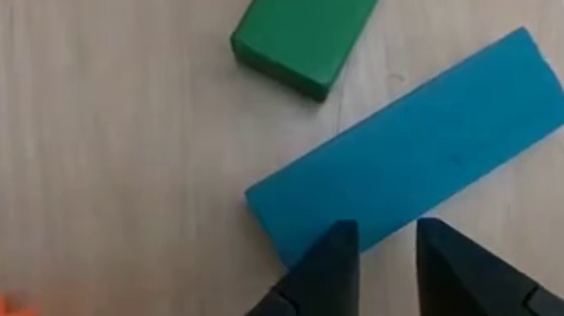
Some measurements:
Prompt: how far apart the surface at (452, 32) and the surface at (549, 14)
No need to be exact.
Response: Roughly 3cm.

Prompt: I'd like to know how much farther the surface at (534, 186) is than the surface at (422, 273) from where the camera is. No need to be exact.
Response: Roughly 3cm.

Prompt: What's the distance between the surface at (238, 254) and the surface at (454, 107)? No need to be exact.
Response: Roughly 6cm.

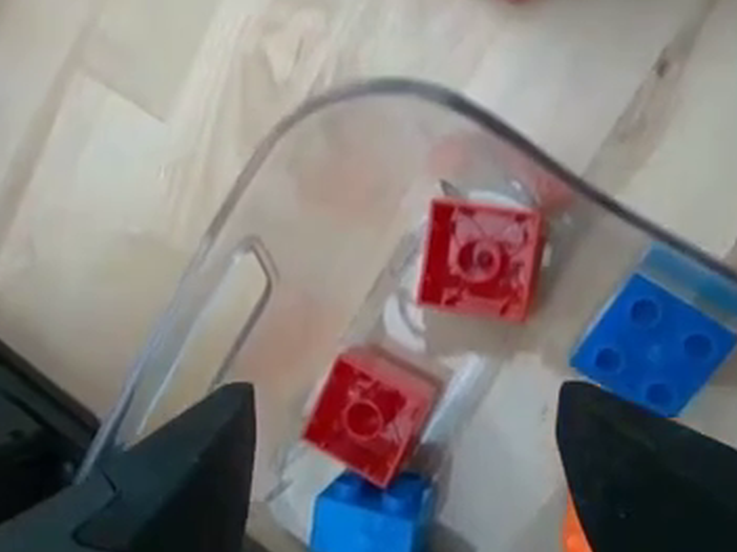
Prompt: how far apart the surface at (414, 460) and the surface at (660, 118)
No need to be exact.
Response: Roughly 13cm.

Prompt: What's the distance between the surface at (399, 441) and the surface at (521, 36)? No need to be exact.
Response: Roughly 13cm.

